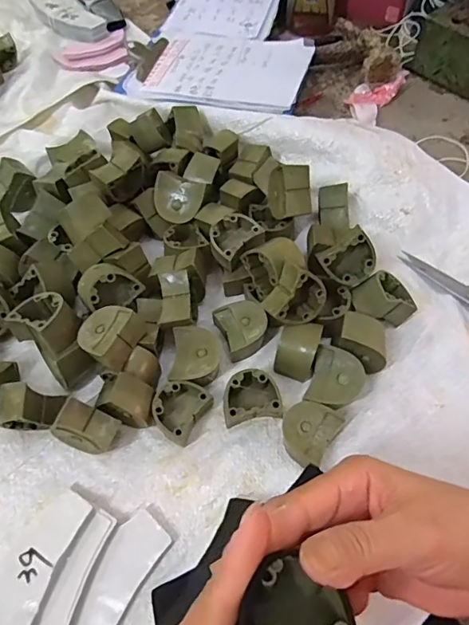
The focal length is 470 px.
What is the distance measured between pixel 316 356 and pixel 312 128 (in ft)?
0.867

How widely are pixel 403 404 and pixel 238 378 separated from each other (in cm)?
13.8

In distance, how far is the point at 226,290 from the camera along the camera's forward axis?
17.62 inches

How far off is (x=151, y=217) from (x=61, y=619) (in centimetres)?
33.7

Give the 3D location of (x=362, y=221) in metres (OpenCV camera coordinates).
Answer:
(0.132, -0.094, 0.488)

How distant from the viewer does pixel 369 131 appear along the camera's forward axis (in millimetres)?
502

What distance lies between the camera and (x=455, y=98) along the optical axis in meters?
0.587

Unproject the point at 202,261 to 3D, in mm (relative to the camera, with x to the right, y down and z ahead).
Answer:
(-29, -48, 440)

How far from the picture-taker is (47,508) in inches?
14.35

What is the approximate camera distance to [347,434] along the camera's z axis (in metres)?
0.382

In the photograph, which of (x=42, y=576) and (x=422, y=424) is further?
(x=422, y=424)

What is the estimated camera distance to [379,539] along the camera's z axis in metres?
0.210

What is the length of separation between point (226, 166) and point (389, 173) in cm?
16.8

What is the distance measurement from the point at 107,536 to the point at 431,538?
0.761ft

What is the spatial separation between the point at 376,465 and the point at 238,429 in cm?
16.2

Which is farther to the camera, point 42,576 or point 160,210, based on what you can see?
point 160,210

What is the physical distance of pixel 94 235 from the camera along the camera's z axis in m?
0.419

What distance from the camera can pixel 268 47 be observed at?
23.83 inches

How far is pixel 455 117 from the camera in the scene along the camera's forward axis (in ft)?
1.859

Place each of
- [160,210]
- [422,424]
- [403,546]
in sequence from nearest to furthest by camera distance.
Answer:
1. [403,546]
2. [422,424]
3. [160,210]

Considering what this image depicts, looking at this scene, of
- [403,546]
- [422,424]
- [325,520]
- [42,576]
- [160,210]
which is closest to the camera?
[403,546]

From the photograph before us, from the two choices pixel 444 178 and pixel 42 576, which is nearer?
pixel 42 576

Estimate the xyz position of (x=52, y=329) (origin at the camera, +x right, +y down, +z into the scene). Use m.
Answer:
(-0.143, 0.013, 0.373)
